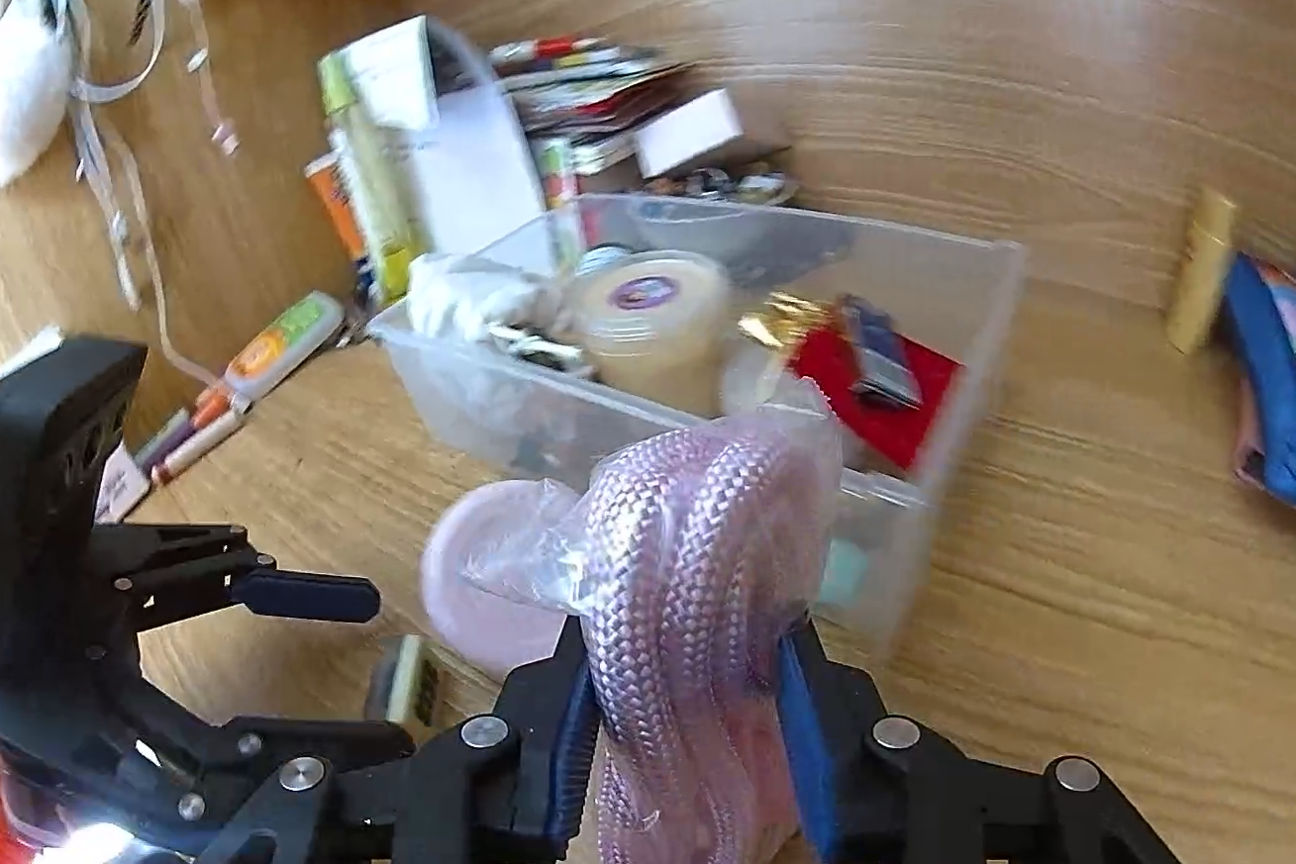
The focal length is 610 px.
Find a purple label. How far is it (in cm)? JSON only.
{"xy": [656, 289], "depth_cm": 25.1}
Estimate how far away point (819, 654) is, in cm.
9.7
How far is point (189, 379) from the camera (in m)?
0.375
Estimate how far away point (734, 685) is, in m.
0.102
